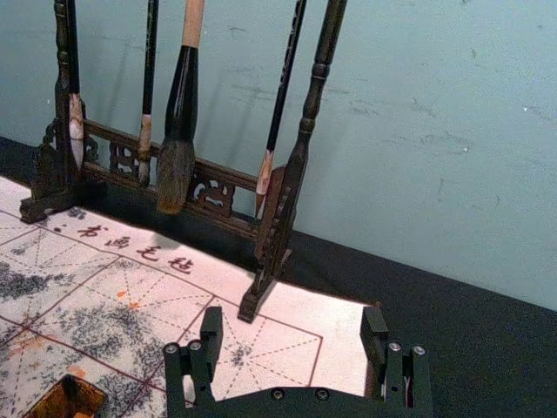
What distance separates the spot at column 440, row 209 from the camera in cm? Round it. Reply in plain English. I'd say 39 centimetres.
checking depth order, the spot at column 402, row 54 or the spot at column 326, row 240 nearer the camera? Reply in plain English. Should be the spot at column 402, row 54.
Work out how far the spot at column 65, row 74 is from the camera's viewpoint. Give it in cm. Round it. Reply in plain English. Roughly 32 centimetres from the viewpoint.
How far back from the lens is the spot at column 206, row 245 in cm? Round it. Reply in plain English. 37 centimetres from the camera.
